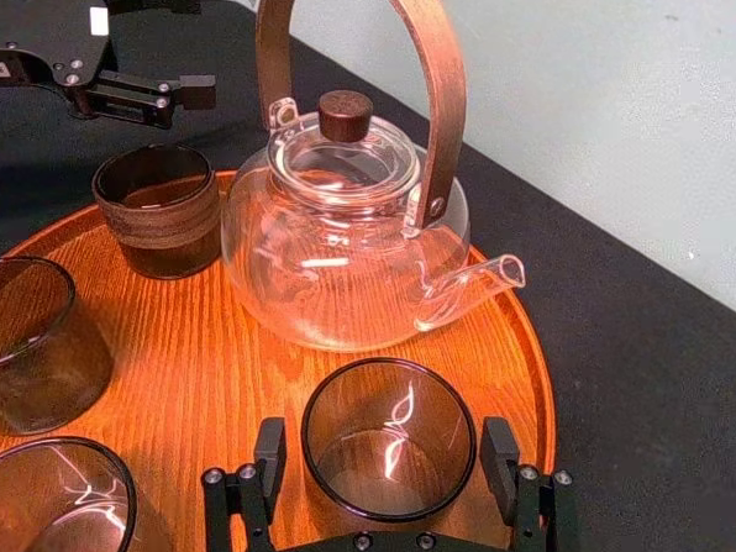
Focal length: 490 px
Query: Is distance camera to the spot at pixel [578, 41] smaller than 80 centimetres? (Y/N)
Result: Y
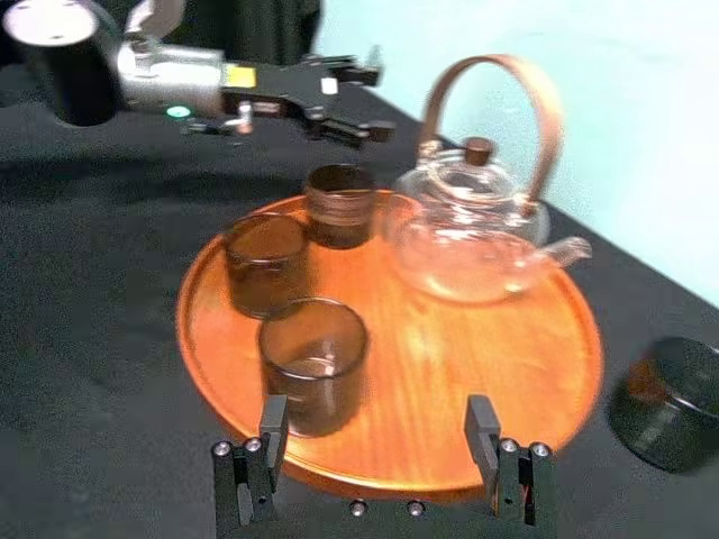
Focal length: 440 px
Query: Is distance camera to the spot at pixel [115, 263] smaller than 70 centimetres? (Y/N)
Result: Y
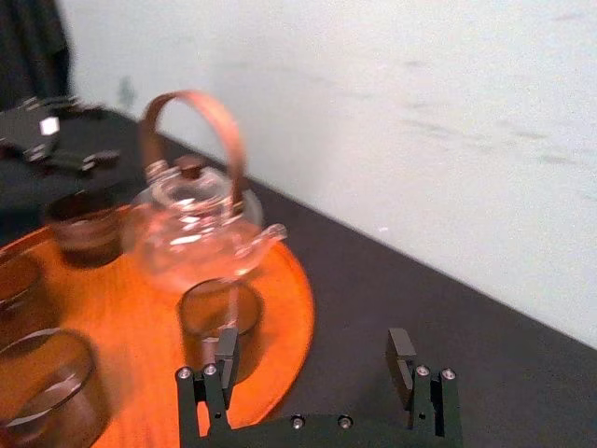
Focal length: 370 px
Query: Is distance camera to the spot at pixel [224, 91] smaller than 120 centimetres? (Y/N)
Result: Y
